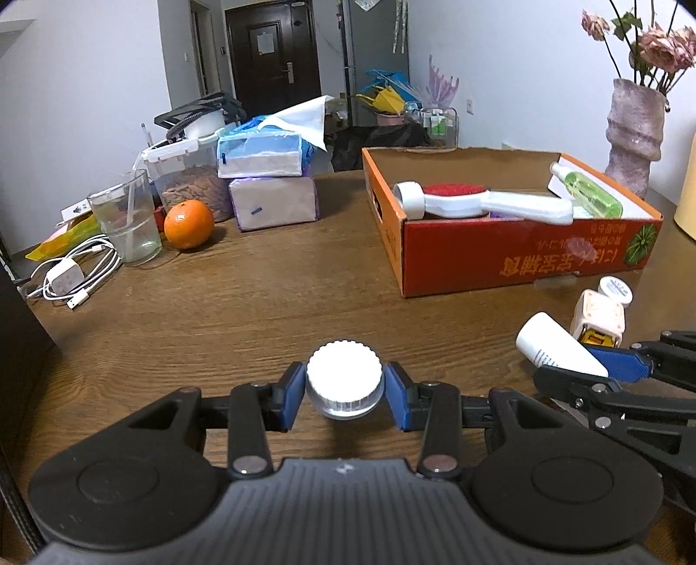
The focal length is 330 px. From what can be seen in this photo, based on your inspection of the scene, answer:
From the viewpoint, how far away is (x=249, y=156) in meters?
0.338

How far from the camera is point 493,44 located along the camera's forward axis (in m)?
1.152

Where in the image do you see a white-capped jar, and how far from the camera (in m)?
(344,378), 0.146 m

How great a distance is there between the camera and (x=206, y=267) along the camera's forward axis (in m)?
0.334

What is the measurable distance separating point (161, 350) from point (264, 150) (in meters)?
0.237

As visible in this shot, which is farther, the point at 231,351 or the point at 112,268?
the point at 112,268

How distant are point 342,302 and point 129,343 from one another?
0.657 feet

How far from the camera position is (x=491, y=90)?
4.318ft

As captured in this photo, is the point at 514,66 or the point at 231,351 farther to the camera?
the point at 514,66

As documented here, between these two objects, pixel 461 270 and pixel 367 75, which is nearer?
pixel 461 270

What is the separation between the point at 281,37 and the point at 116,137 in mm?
2736

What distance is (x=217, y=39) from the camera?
2.970m

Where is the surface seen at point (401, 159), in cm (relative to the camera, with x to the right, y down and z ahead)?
(7.4, -17.6, 41.3)

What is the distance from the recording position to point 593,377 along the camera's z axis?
4.70 inches

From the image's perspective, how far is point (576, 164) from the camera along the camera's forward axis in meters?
0.377

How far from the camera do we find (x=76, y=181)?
2.057 m

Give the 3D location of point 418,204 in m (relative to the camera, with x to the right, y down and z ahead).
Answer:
(0.079, -0.095, 0.347)

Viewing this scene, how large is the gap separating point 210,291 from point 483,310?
250 millimetres
